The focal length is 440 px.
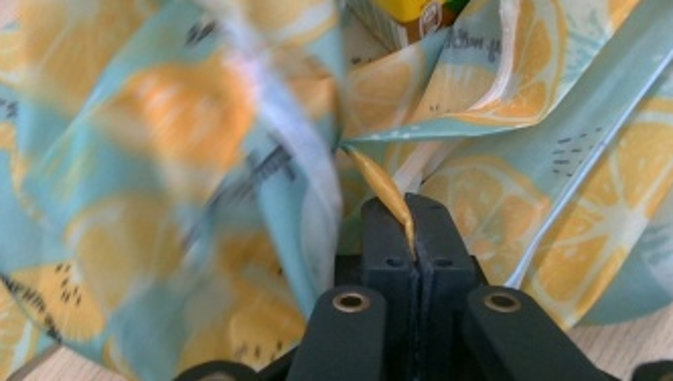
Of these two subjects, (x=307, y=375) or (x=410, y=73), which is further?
(x=410, y=73)

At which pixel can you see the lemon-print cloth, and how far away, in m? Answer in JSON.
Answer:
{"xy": [576, 157], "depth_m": 0.117}

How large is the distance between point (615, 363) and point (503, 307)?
53 mm

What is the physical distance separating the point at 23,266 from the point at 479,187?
0.422 feet

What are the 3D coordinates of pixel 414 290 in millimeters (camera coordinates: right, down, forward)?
(14, 18, 79)

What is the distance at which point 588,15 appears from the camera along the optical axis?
0.117 meters

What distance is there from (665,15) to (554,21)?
0.091 ft

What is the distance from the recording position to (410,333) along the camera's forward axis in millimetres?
80

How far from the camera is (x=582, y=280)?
9.6cm

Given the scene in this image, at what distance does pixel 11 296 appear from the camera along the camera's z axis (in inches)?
5.38

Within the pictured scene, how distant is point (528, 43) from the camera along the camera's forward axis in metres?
0.109

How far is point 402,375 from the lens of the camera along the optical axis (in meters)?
0.079

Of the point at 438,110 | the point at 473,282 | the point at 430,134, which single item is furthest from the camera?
the point at 438,110

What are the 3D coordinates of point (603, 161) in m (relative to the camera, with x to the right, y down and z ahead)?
(0.072, -0.008, 0.116)

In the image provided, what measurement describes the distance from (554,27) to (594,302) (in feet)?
0.233

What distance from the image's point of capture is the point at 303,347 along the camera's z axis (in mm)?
61

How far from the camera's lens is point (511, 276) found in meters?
0.096

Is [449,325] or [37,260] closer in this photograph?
[449,325]
